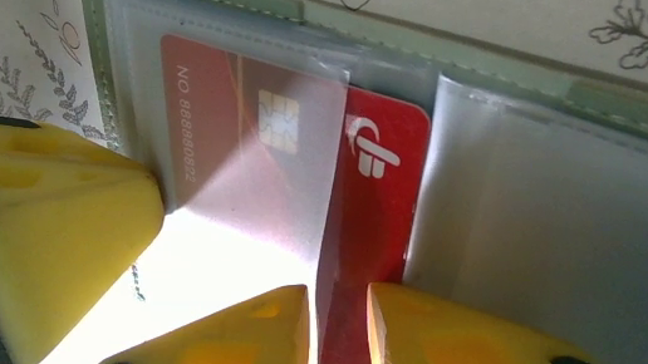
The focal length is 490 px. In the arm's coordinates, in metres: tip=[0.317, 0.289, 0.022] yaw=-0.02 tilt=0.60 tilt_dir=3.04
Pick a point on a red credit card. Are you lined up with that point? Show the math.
Red credit card: pixel (376, 183)
Spot straight below the gripper: (353, 292)
Error right in the picture ~ 0.004 m
Error up in the picture ~ 0.026 m
Picture right, in the arm's axes = (cos(yaw), sin(yaw)) = (cos(-0.02), sin(-0.02)) = (1.000, -0.020)
Picture up, in the arm's axes = (-sin(yaw), cos(yaw)) = (0.020, 1.000)
Move = error right * picture right + error up * picture up = 0.004 * (1.000, -0.020) + 0.026 * (0.020, 1.000) = (0.005, 0.026) m
Goal = tip + move = (0.317, 0.289) + (0.005, 0.026) = (0.322, 0.315) m
Length of the move = sqrt(0.005**2 + 0.026**2) = 0.026 m
Lined up (within 0.02 m)? 0.026 >= 0.02, so no
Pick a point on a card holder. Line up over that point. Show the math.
Card holder: pixel (520, 102)
Spot straight below the gripper: (353, 292)
Error right in the picture ~ 0.026 m
Error up in the picture ~ 0.045 m
Picture right, in the arm's axes = (cos(yaw), sin(yaw)) = (cos(-0.02), sin(-0.02)) = (1.000, -0.020)
Picture up, in the arm's axes = (-sin(yaw), cos(yaw)) = (0.020, 1.000)
Move = error right * picture right + error up * picture up = 0.026 * (1.000, -0.020) + 0.045 * (0.020, 1.000) = (0.027, 0.044) m
Goal = tip + move = (0.317, 0.289) + (0.027, 0.044) = (0.344, 0.333) m
Length of the move = sqrt(0.027**2 + 0.044**2) = 0.052 m
Lined up before the move (within 0.02 m)? 0.052 >= 0.02, so no
